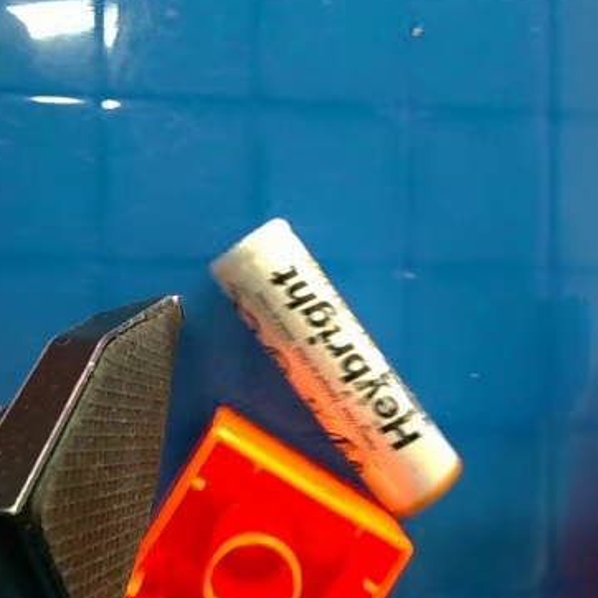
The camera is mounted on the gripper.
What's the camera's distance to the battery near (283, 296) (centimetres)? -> Looks like 10.7 centimetres.
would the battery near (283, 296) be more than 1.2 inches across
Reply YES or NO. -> NO.
